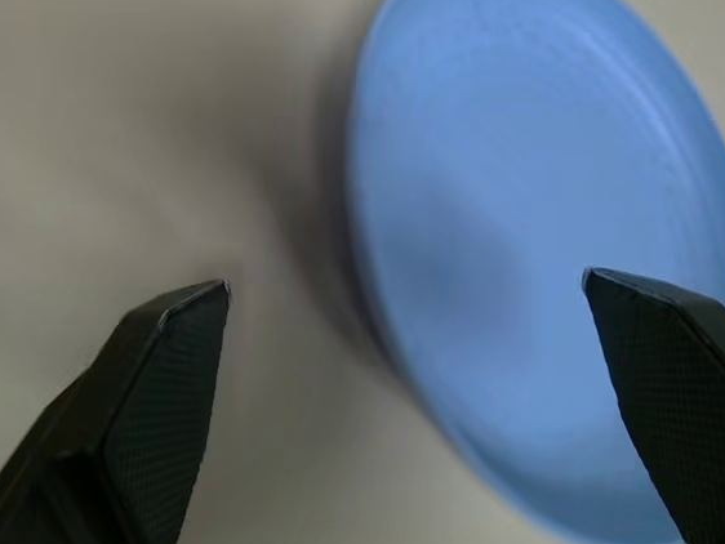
Q: Which is nearer to the camera, would you say: the spot at (394,56) or the spot at (703,178)?
A: The spot at (394,56)
Q: Could you estimate how far the spot at (245,209) is from the camera?
A: 12.6 cm
Q: In three-dimensional space, how far apart are the spot at (312,45) and the spot at (245,209)?
A: 6.3 cm
Q: How far do you reckon the spot at (394,56) is from the spot at (496,178)?
A: 5.1 cm
Q: What's the distance from my viewpoint to the spot at (312,45)?
A: 15.5 cm
